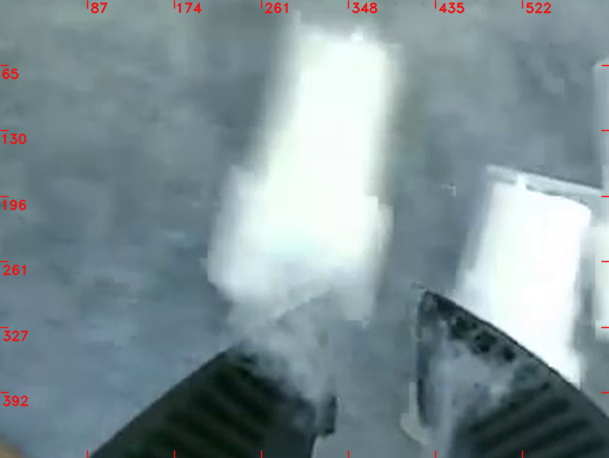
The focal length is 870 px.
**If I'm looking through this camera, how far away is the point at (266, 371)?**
Around 11.2cm.

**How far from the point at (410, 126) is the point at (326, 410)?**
Around 4.3cm.

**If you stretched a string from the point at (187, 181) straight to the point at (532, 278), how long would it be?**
Around 5.3cm.

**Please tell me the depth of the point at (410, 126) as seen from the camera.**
Around 12.8cm.

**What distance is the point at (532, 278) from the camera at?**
Around 11.6cm.

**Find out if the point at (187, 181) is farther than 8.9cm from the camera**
Yes.

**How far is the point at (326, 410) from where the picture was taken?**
Around 11.4cm.

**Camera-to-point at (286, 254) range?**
Around 12.7cm.

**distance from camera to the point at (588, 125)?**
Around 12.5cm.

